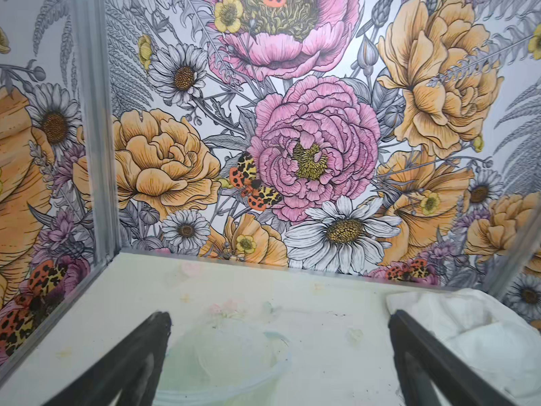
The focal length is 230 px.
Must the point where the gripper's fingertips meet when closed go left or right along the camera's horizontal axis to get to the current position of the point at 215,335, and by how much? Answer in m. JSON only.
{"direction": "left", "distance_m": 0.109}

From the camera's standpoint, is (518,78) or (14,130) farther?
(518,78)

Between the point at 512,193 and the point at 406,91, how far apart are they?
0.448 meters

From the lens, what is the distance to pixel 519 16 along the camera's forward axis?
47.0 centimetres

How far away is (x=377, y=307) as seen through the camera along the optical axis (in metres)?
0.594

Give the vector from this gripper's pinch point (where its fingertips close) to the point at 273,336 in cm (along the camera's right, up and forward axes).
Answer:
(0.3, -20.7, 38.0)

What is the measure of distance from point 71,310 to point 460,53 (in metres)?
0.962

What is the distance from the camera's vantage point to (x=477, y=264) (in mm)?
725

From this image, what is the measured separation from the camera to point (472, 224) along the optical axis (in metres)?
0.665

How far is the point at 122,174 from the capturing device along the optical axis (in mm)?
581

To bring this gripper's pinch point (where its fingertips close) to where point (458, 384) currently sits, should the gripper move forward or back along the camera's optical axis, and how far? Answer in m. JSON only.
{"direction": "back", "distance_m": 0.033}

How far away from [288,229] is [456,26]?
59.1 centimetres

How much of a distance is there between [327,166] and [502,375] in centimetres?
49.7

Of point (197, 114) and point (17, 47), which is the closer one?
point (17, 47)

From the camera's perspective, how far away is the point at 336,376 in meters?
0.427

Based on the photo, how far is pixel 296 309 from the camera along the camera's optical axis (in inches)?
21.47

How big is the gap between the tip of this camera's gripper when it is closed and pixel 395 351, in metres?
0.050

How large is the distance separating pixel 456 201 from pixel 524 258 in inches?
12.11

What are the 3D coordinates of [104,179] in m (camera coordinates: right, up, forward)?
(-0.394, 0.054, 0.561)

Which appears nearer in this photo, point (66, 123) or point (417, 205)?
point (66, 123)

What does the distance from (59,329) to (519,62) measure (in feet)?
3.581

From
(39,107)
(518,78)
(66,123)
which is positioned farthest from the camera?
(518,78)

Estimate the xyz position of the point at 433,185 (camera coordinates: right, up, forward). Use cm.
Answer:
(45.5, 4.5, 61.4)

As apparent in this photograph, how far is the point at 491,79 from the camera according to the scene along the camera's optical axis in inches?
20.31

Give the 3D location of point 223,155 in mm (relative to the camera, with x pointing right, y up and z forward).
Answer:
(-115, 111, 569)

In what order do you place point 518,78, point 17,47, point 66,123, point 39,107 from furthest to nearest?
point 518,78 > point 66,123 > point 39,107 > point 17,47

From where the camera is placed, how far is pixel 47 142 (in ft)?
1.370
